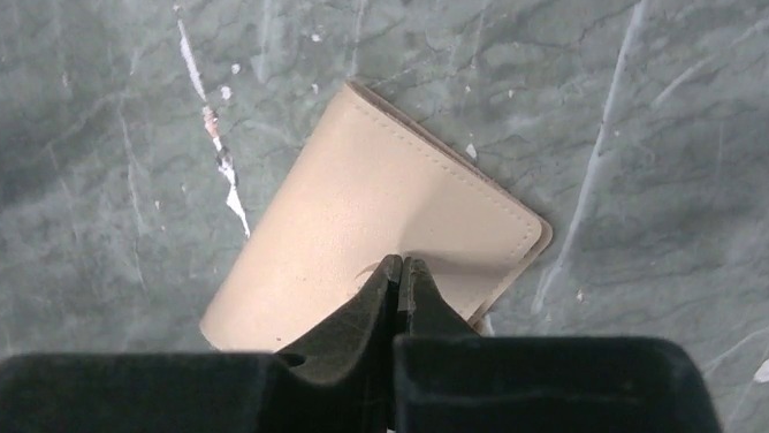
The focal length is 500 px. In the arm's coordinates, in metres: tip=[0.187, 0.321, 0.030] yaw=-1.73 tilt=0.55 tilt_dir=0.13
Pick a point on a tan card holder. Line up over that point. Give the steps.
Tan card holder: pixel (383, 195)
Going straight down, the gripper lands at: (417, 246)
Error right in the picture ≈ -0.011 m
Error up in the picture ≈ 0.017 m
Picture right, in the arm's axes = (cos(yaw), sin(yaw)) = (cos(-1.73), sin(-1.73)) = (-0.159, -0.987)
Picture up, in the arm's axes = (-sin(yaw), cos(yaw)) = (0.987, -0.159)
Move = error right * picture right + error up * picture up = -0.011 * (-0.159, -0.987) + 0.017 * (0.987, -0.159) = (0.019, 0.008) m
New position = tip + move = (0.187, 0.321) + (0.019, 0.008) = (0.206, 0.329) m
Length of the move = sqrt(0.019^2 + 0.008^2) = 0.021 m
Lined up before the move (within 0.02 m)? 0.021 >= 0.02, so no
